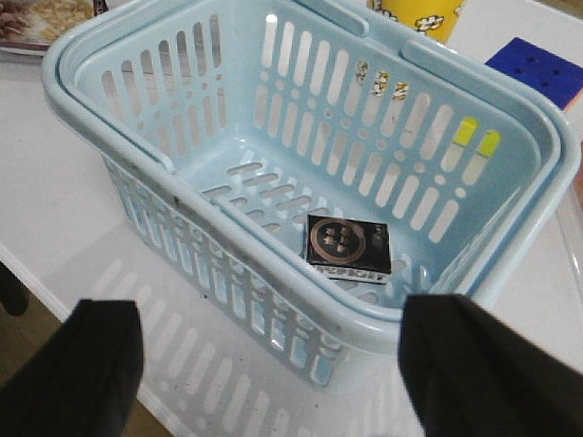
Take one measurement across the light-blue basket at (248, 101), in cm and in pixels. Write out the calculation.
Actual size ≈ 25.7 cm
Opposite edges: (186, 276), (396, 24)
Size in pixels = √((396 - 186)² + (276 - 24)²) = 328 px
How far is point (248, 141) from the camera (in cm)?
55.3
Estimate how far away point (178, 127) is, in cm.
48.1
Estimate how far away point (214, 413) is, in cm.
38.7
